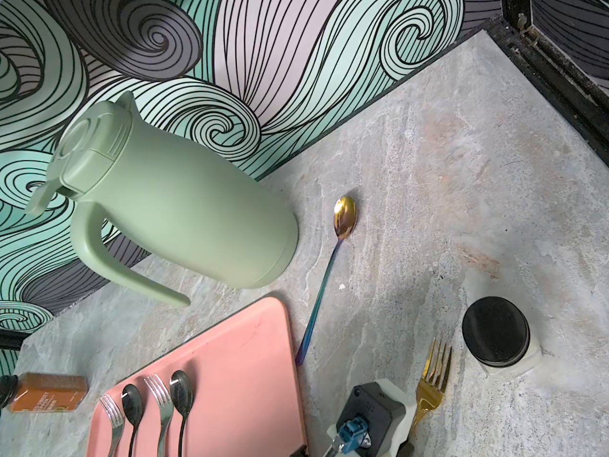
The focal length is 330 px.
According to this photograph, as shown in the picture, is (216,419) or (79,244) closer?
(79,244)

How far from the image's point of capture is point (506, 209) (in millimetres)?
300

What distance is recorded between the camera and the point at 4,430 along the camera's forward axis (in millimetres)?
758

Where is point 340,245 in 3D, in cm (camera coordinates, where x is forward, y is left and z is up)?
(40.7, -5.0, -2.0)

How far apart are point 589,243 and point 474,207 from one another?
0.108 metres

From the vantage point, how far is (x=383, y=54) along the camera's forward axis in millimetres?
465

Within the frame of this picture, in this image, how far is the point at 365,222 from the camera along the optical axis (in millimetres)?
398

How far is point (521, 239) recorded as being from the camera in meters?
0.283

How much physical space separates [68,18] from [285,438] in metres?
0.496

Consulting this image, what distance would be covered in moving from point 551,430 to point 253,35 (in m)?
0.509

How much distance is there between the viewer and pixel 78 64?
0.454 m

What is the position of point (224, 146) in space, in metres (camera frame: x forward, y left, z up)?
(0.554, 0.118, 0.121)

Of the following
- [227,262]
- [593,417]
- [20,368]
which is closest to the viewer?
[593,417]

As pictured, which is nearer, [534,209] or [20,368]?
[534,209]

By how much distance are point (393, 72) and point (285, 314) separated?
0.365 m

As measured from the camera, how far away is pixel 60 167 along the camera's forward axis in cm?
33.9

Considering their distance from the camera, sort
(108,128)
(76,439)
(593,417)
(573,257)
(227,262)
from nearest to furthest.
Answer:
(593,417)
(573,257)
(108,128)
(227,262)
(76,439)

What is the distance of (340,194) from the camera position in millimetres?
439

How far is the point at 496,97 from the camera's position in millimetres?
345

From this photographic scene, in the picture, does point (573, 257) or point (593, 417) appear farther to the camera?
point (573, 257)

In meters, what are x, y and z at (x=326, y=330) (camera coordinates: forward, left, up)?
(0.387, -0.030, -0.113)

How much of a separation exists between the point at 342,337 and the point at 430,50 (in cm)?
40.2

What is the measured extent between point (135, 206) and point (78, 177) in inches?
1.79
